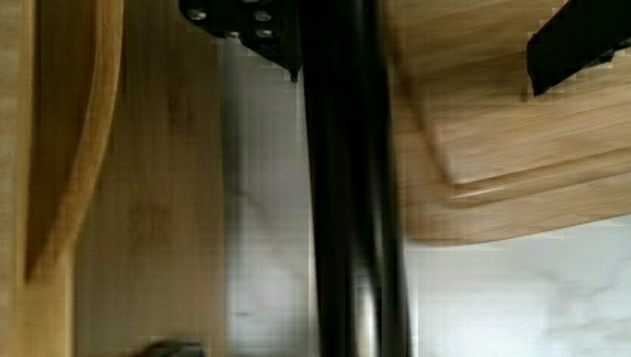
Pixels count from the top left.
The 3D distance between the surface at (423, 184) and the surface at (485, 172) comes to 0.9 inches.
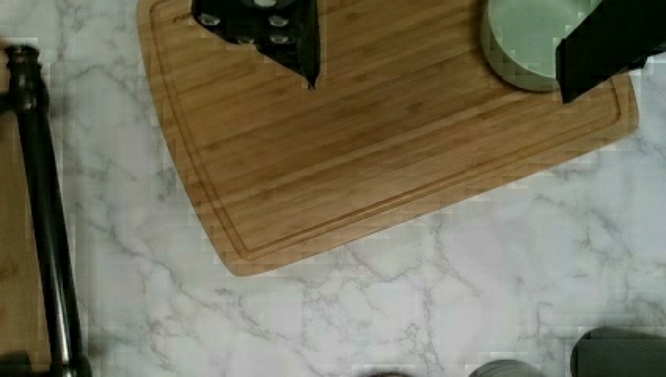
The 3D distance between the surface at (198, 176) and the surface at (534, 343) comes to 13.4 inches.
